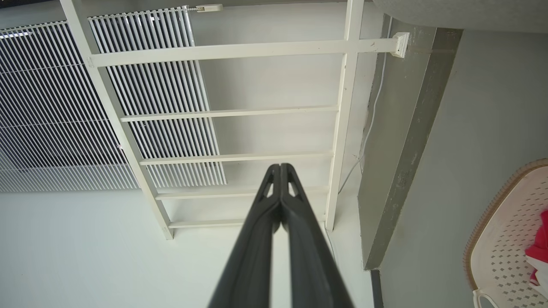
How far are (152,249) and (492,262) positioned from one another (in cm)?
133.0

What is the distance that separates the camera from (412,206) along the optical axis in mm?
755

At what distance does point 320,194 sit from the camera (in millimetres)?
1097

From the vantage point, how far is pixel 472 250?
36.0 centimetres

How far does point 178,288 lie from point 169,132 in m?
0.792

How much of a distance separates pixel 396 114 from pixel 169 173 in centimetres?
102.5

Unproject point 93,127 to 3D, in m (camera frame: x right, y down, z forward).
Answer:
(-0.909, -0.130, 1.027)

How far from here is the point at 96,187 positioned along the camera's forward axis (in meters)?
1.233

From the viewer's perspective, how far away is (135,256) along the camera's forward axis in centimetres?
110.3

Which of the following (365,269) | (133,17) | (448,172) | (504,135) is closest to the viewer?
(504,135)

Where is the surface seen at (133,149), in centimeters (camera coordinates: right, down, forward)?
(-57.2, -1.4, 84.5)

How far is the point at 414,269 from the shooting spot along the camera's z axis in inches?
29.78

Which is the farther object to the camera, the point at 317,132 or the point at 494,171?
the point at 317,132

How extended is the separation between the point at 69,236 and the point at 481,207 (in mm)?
1839

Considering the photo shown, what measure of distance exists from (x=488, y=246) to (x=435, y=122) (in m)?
0.388

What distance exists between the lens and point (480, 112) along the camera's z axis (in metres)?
0.475

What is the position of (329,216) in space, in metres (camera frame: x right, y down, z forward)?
(0.274, 0.312, 1.030)

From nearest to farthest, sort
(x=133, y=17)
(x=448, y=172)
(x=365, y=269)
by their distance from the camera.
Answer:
(x=448, y=172) < (x=133, y=17) < (x=365, y=269)

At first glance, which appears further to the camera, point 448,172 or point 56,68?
point 56,68

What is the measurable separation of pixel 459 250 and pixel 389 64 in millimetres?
614

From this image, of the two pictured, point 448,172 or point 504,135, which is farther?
point 448,172

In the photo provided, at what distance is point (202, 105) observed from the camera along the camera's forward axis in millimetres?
857

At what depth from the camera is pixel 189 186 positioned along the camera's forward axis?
42.84 inches
